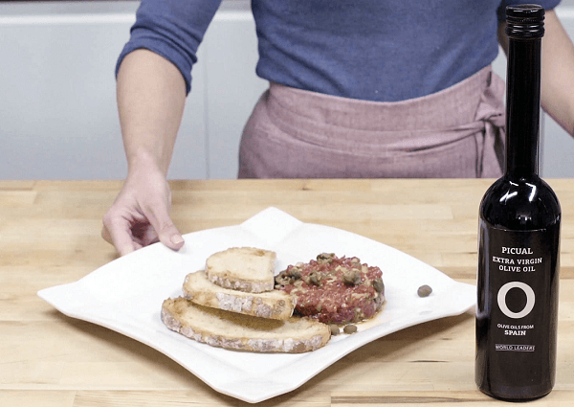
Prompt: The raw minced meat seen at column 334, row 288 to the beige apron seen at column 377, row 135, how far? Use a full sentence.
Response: The 3D distance between the raw minced meat seen at column 334, row 288 and the beige apron seen at column 377, row 135 comes to 21.4 inches.

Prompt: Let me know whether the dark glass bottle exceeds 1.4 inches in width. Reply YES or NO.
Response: YES

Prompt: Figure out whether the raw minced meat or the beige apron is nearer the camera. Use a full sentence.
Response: Depth-wise, of the beige apron and the raw minced meat, the nearer is the raw minced meat.

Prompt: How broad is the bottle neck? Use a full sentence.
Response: To grasp the bottle neck, the gripper must open about 1.0 inches.

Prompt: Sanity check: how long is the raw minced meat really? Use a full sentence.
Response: Lengthwise, the raw minced meat comes in at around 3.9 inches.

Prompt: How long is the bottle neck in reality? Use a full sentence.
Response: Taking its longest dimension, the bottle neck measures about 3.9 inches.

